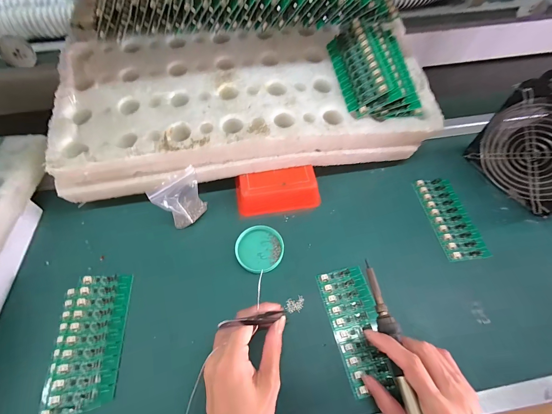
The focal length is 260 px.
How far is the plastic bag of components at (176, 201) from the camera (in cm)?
36.6
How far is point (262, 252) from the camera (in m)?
0.36
